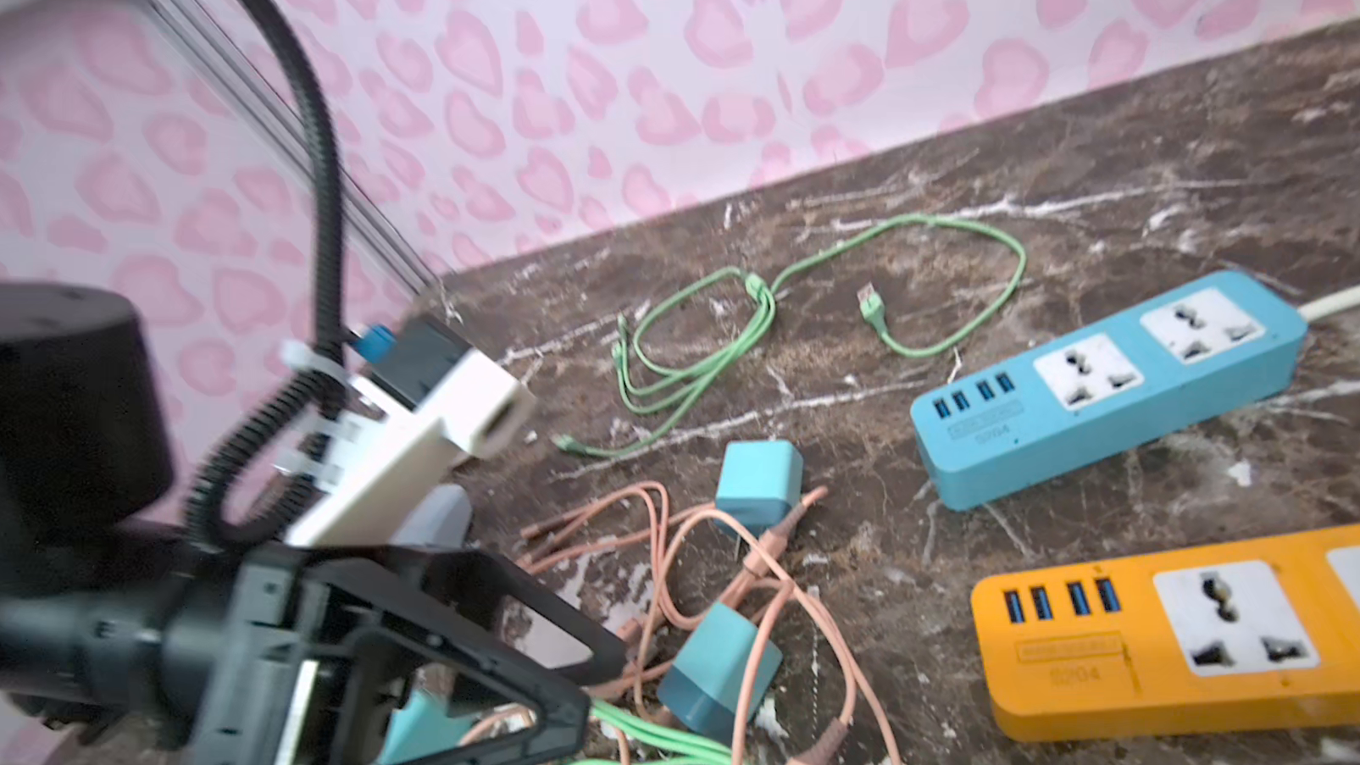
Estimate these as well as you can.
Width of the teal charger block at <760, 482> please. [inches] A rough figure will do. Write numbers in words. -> two inches
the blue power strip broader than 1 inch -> yes
